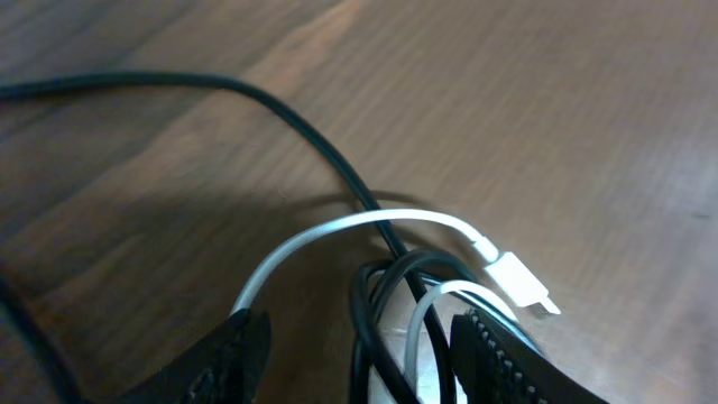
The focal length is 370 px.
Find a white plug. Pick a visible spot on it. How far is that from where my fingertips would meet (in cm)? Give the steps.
Where the fingertips would meet: pixel (357, 331), depth ~ 9.5 cm
White plug: pixel (507, 269), depth ~ 12.9 cm
Ahead = object depth - fingertip depth = 12.9 - 9.5 = 3.4 cm
Right of the fingertips ~ 5.3 cm
Down from the fingertips ~ -1.0 cm
Straight-line distance = sqrt(ahead**2 + right**2 + down**2) = sqrt(3.4**2 + 5.3**2 + (-1.0)**2) = 6.4 cm
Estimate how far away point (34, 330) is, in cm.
9.9
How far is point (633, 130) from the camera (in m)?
0.165
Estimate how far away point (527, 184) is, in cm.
14.6
